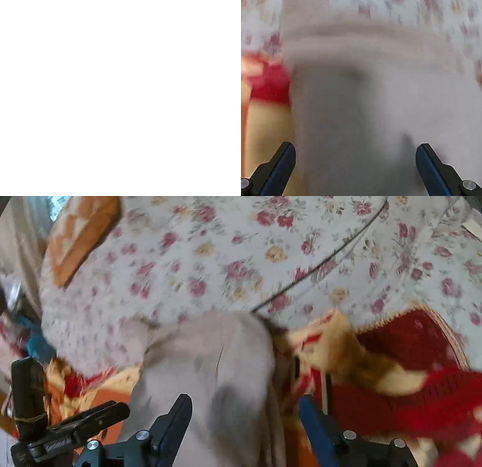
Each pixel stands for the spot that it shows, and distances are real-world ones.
Point (259, 14) and point (378, 3): distance?

approx. 157 mm

How far is it from point (417, 0) over to point (445, 11)?

approx. 62 mm

How far away from the viewer does point (464, 1) sit?

approx. 284 mm

Say the depth of point (259, 14).

approx. 193 mm

how far away is point (424, 156) from the camera in this shot

approx. 102 mm

